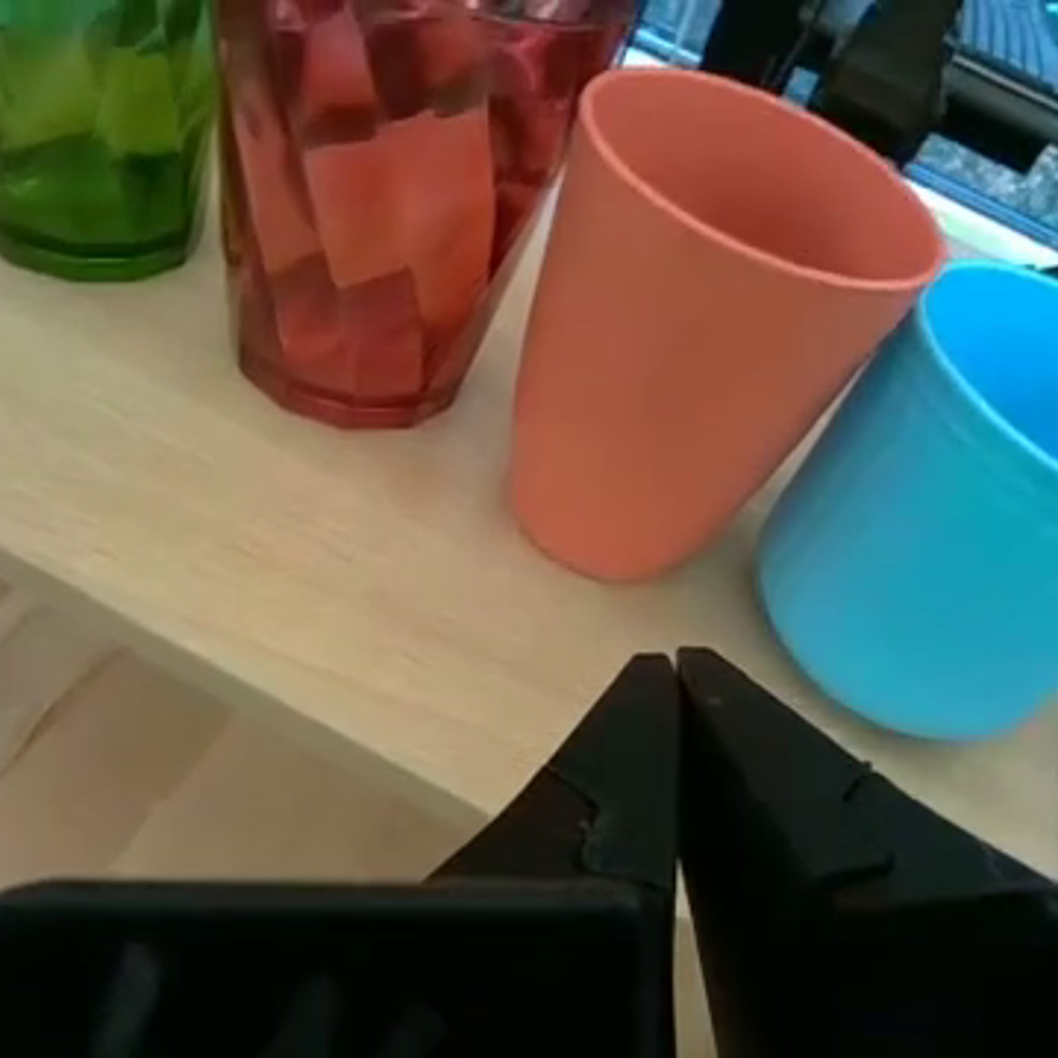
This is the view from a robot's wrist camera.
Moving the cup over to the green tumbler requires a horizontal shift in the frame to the left.
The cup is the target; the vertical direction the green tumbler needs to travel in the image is down.
